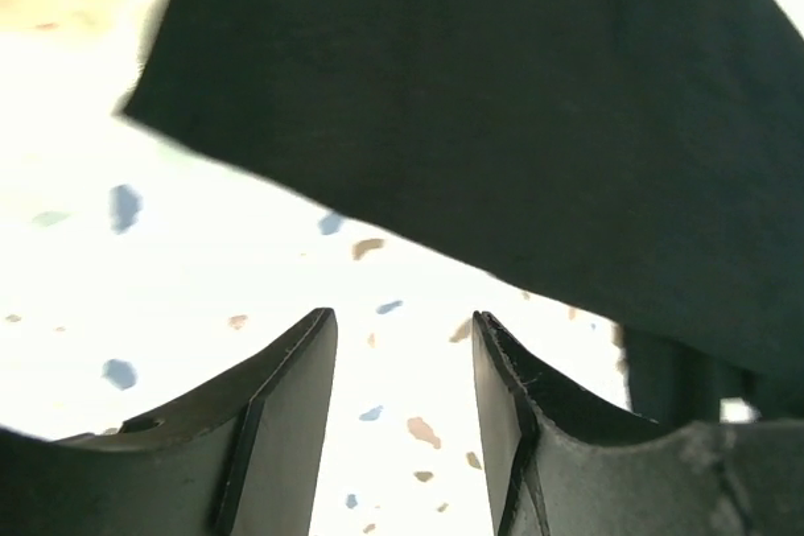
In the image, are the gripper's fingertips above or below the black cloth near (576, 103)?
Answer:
below
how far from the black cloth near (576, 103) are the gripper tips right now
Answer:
201 mm
